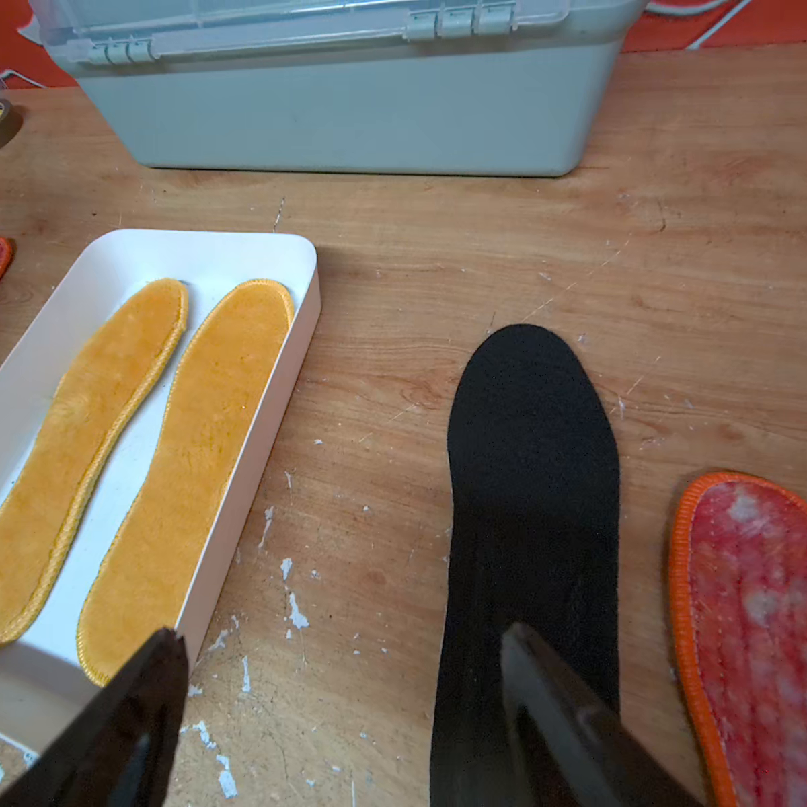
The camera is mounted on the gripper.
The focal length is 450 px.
### If the yellow insole at [15, 561] were slid right in the camera's view with the gripper held still, would the two get closer?
yes

### Reading this photo left to right like a line of text, which comes first, the red-and-white mottled insole at [800, 684] or the yellow insole at [15, 561]?
the yellow insole

### To tow the red-and-white mottled insole at [800, 684] over to the black insole at [531, 438], which way should the robot drag it, right or left?
left

